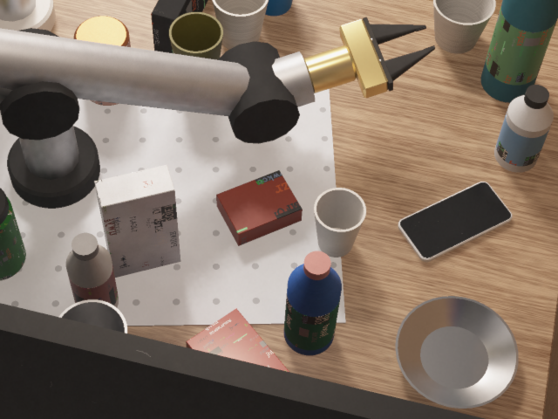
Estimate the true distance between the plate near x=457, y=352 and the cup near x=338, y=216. around 0.23 m
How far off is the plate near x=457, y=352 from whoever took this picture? around 1.40 m
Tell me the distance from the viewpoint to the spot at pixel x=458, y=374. around 1.38 m
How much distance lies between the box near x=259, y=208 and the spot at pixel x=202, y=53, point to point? around 0.22 m
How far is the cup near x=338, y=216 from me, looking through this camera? around 1.47 m
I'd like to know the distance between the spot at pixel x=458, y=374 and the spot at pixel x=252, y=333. around 0.26 m
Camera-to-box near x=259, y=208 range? around 1.47 m
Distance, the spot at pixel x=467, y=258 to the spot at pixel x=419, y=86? around 0.29 m
